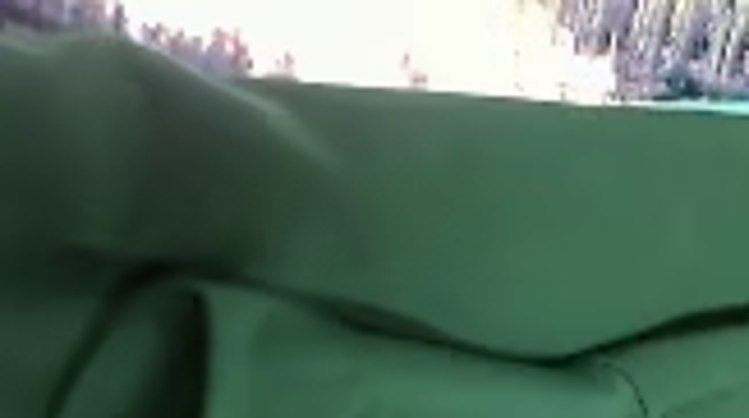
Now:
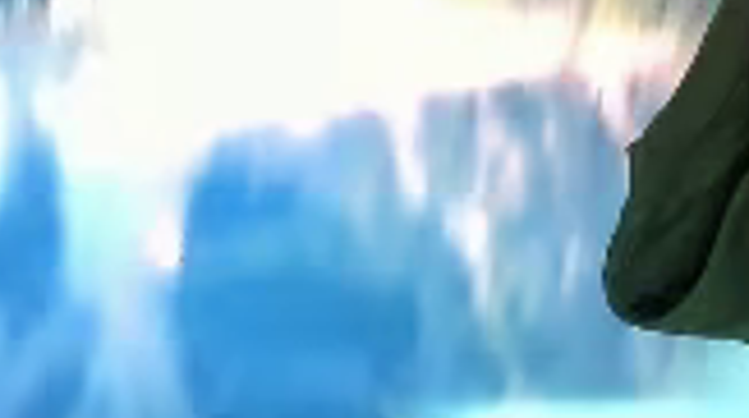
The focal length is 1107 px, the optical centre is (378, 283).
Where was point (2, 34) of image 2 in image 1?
out of view
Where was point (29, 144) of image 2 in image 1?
out of view
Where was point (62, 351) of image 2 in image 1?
out of view
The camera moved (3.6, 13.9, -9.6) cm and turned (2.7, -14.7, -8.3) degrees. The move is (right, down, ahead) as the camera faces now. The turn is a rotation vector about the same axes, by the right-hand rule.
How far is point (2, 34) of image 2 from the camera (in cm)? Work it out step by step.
Match in image 1: out of view, so can't triangulate
Depth by eye ~ 41.6 cm
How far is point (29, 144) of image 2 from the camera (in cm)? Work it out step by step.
Match in image 1: out of view, so can't triangulate
Depth by eye ~ 43.3 cm
